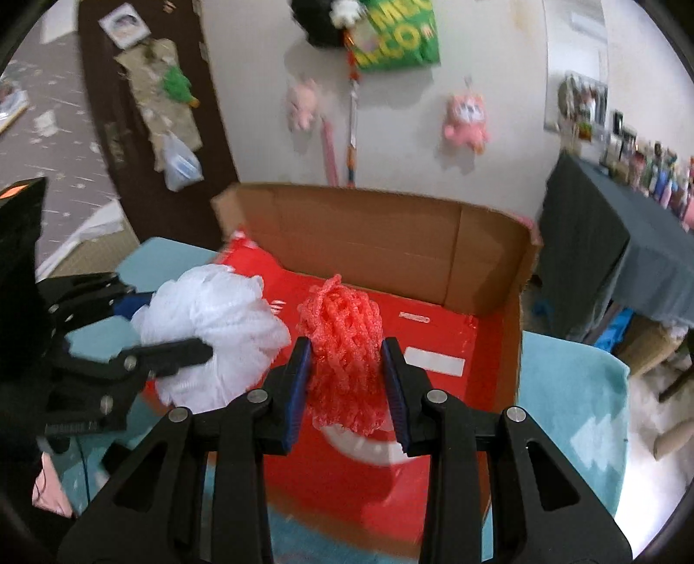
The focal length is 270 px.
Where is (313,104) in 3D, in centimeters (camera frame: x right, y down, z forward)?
(-14.4, -80.1, 105.6)

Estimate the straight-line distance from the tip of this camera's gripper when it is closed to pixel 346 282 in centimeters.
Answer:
22.0

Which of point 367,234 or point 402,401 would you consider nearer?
point 402,401

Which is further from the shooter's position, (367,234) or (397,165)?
(397,165)

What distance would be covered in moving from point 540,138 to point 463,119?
35.4cm

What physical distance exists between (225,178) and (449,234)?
1.707 m

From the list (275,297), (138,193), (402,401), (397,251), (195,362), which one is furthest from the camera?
(138,193)

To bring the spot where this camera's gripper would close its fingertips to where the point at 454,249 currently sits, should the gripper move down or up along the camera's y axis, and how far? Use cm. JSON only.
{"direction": "up", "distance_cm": 6.3}

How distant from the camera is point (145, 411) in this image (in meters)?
0.229

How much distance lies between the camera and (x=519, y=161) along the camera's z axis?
87.4 centimetres

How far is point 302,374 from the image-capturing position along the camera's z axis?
9.2 centimetres

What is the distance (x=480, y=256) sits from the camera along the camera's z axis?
0.771 ft

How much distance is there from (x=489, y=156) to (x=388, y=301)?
3.252 feet

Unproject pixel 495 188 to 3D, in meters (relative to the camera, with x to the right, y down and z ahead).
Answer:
(0.671, -0.391, 1.014)

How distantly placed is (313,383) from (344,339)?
0.024 meters

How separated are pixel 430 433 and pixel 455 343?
0.734 feet

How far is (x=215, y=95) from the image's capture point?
1.236 meters

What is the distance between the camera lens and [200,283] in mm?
135

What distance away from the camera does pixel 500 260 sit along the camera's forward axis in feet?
0.744

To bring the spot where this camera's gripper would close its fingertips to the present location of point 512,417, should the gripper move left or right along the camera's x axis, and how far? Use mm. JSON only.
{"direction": "right", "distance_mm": 47}

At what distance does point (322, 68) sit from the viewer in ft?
3.143

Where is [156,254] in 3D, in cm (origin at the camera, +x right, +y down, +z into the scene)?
(-42.4, -4.9, 49.5)

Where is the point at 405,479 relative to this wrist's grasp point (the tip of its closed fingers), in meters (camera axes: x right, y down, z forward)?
(0.049, 0.133, 0.043)

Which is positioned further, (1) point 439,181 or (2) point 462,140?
(1) point 439,181

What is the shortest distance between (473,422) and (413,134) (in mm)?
1200

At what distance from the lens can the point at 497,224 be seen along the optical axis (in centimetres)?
20.6

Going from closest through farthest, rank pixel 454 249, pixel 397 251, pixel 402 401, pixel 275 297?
pixel 402 401, pixel 454 249, pixel 397 251, pixel 275 297
